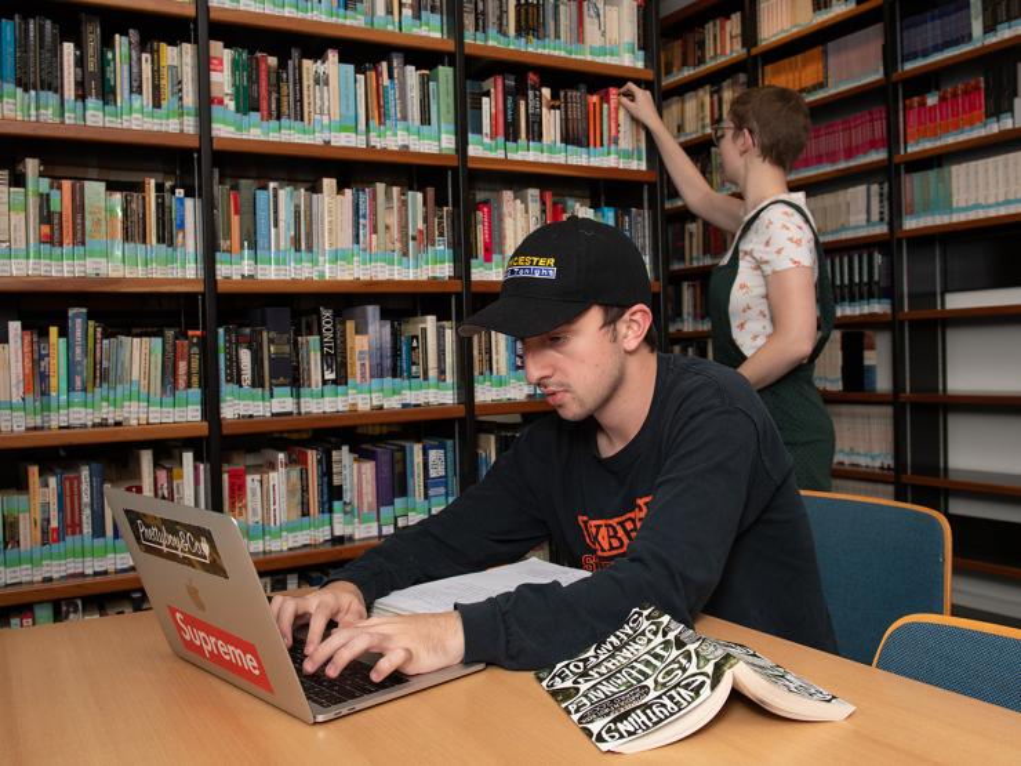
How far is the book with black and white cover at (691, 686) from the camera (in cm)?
83.2
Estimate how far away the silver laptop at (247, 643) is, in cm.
92.7
